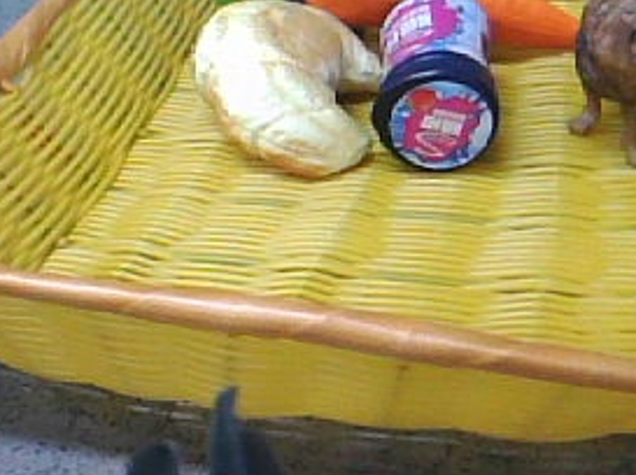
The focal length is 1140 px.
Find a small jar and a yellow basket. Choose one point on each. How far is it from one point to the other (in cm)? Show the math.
Small jar: pixel (436, 112), depth ≈ 45.2 cm
Yellow basket: pixel (64, 215), depth ≈ 44.3 cm
Difference in the image plane ≈ 15.1 cm
Depth difference = 45.2 - 44.3 = 0.9 cm
Distance = √(difference in the image plane² + depth difference²) = √(15.1² + 0.9²) = 15.1 cm
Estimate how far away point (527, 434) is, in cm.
32.1
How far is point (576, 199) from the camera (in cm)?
44.7
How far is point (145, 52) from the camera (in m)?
0.54
